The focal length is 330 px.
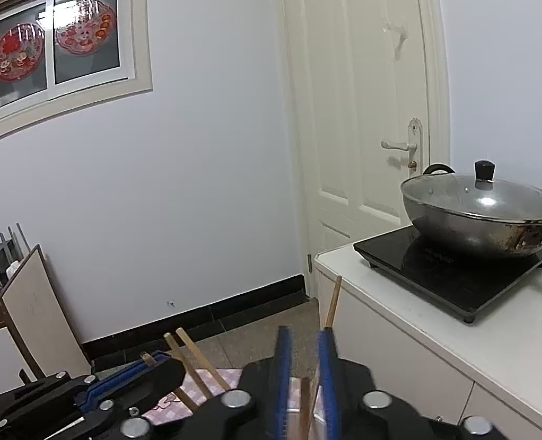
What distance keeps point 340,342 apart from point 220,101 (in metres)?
1.30

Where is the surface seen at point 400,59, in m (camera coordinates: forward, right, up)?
(0.890, 0.391, 0.520)

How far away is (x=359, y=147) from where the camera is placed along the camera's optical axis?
47.65 inches

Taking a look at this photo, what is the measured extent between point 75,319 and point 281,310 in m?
1.18

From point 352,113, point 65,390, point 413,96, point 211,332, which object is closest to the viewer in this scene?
point 65,390

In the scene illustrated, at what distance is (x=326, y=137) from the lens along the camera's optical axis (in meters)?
1.40

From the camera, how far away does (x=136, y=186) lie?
147.8 centimetres

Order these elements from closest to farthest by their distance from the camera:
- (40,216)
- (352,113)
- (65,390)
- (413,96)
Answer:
(65,390) < (413,96) < (352,113) < (40,216)

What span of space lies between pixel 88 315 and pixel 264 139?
51.62 inches

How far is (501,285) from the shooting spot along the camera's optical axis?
39.5 centimetres

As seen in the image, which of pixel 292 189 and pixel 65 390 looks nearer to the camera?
pixel 65 390

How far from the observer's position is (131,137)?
141.6cm

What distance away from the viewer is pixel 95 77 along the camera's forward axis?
1344mm

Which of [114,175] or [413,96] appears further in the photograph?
[114,175]

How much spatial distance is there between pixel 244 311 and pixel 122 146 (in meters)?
1.12

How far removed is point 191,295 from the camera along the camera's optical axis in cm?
171.4

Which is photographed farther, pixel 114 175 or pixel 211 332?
pixel 211 332

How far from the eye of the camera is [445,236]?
46.7cm

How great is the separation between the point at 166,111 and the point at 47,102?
61.5 centimetres

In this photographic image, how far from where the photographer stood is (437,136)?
0.84 meters

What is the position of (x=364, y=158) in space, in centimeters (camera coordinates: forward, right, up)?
(120.2, 34.9, 23.8)

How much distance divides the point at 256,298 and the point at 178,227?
620mm

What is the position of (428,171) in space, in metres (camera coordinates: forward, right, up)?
(0.713, 0.369, 0.123)
